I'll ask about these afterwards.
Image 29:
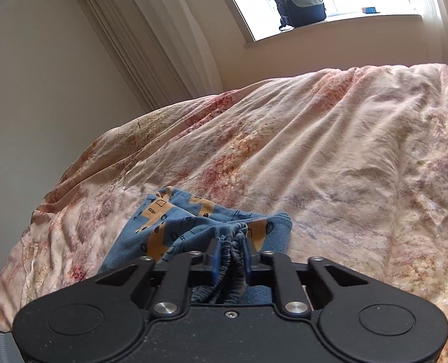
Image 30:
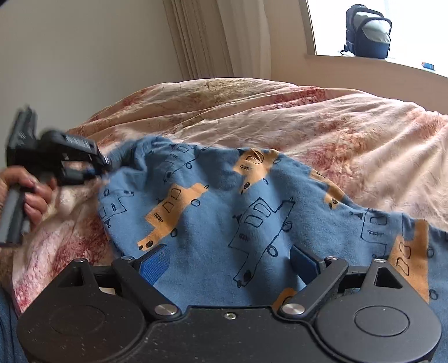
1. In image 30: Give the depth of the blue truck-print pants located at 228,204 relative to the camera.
Estimated at 0.21 m.
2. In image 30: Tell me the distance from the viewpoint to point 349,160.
0.23 m from the camera.
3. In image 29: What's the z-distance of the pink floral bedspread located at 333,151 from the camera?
I'd estimate 0.23 m.
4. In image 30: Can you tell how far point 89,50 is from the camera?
Its depth is about 1.30 m.
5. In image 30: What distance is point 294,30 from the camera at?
Its depth is about 1.27 m.
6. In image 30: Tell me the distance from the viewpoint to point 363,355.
I'd say 0.03 m.
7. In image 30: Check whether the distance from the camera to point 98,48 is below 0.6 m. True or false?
false
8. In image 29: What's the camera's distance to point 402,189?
0.16 m from the camera.
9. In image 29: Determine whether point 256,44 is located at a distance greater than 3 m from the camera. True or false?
false
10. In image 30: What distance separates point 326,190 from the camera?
It's 0.20 m away.
